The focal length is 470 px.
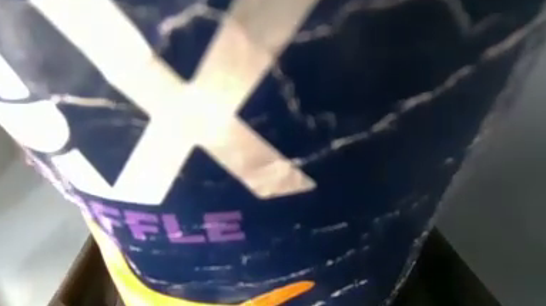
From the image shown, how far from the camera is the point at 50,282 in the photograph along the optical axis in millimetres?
210

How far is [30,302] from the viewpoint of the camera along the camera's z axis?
0.675 ft

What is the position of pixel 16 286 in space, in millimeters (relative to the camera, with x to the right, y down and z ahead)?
(-125, 65, 211)

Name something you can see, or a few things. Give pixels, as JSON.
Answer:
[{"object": "can", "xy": [243, 147]}]

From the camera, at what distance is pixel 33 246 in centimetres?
22.1

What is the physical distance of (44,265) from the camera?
215mm

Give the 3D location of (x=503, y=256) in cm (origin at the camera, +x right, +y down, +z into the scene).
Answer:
(9.5, 4.3, 19.9)

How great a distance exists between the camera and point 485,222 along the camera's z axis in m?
0.21

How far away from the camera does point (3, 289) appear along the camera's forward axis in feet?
0.69

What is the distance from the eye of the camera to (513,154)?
0.22 m

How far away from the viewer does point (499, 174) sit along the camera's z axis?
217mm
